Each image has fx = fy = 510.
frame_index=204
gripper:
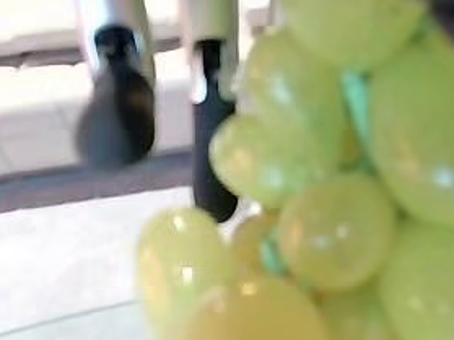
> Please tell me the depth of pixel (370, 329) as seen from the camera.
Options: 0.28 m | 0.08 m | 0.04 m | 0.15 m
0.08 m
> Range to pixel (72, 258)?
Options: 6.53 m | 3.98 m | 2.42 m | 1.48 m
1.48 m
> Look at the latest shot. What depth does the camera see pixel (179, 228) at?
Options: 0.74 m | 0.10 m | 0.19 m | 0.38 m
0.10 m
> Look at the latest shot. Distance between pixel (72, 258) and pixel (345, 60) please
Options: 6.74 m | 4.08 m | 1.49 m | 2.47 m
1.49 m
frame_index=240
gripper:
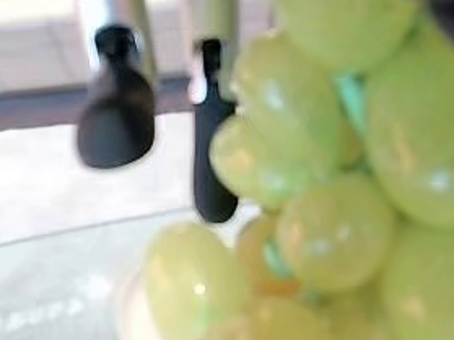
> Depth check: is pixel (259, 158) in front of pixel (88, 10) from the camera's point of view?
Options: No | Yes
Yes
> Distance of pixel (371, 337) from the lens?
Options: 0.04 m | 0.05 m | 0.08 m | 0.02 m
0.08 m
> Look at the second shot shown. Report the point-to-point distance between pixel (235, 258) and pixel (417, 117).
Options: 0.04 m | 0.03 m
0.04 m
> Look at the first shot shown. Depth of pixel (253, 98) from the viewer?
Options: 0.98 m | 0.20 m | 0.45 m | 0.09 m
0.09 m
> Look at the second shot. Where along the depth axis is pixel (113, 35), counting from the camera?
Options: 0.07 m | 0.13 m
0.13 m
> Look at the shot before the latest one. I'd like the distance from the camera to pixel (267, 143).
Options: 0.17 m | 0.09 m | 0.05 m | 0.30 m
0.09 m
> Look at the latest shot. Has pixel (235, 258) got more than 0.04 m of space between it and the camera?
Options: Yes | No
Yes
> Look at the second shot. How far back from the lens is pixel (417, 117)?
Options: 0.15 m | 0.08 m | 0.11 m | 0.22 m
0.08 m
